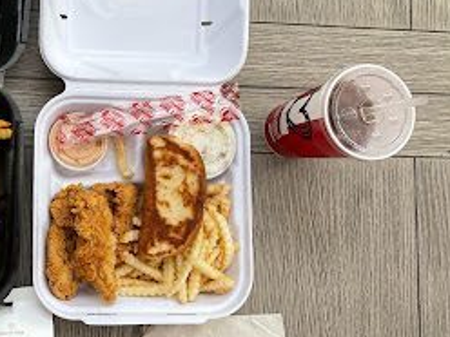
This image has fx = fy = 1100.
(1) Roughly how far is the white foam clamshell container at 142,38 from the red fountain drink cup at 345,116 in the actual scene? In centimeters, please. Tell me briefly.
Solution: About 20.8 cm.
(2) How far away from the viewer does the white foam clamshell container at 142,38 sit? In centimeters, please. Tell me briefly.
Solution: About 107.1 cm.
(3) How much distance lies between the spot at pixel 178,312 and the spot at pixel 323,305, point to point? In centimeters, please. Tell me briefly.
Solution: ~15.9 cm
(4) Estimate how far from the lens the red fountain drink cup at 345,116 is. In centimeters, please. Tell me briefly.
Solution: The red fountain drink cup at 345,116 sits about 100.3 cm away.
